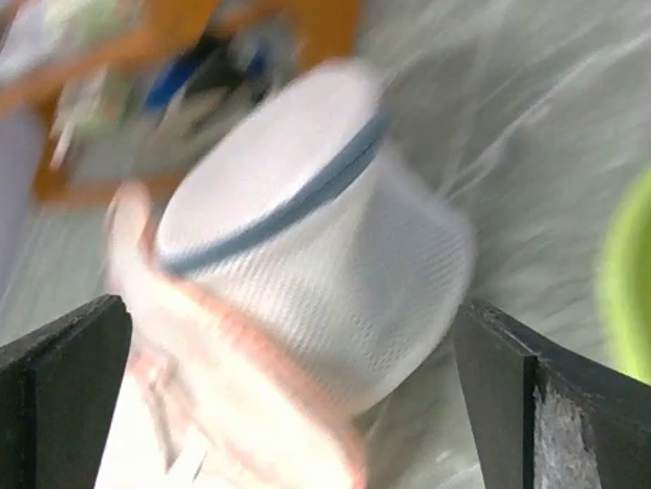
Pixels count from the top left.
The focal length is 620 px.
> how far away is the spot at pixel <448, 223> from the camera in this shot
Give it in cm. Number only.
35.1
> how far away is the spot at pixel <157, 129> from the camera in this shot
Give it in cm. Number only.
56.5
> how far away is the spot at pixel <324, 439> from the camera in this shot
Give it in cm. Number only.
32.6
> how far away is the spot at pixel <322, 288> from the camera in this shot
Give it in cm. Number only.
29.5
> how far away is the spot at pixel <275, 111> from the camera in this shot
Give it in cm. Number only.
39.0
